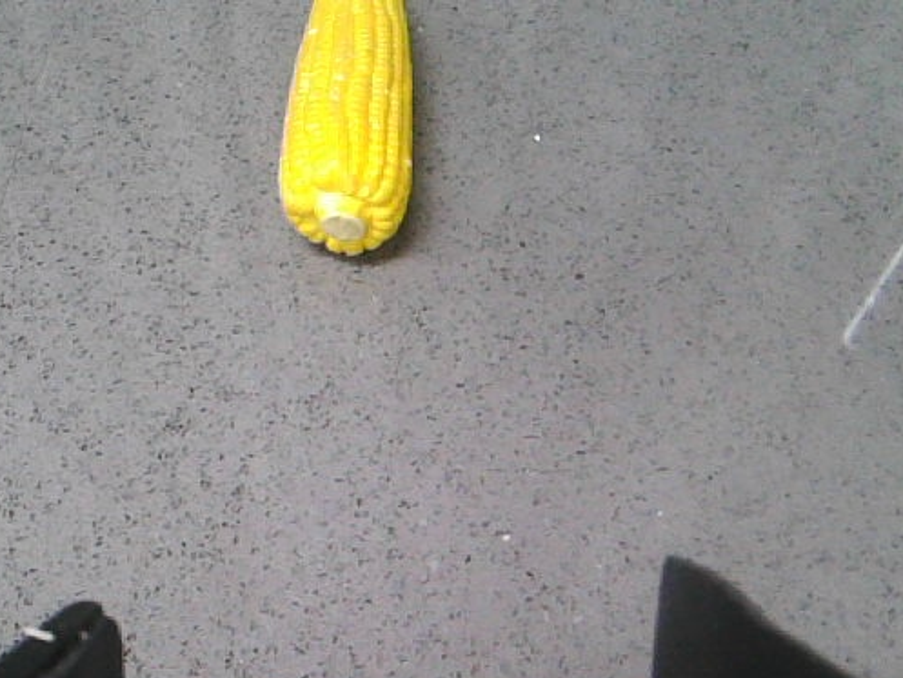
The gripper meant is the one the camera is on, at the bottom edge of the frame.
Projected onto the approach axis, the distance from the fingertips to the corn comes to 24 cm.
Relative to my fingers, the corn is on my left.
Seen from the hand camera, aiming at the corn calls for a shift up.
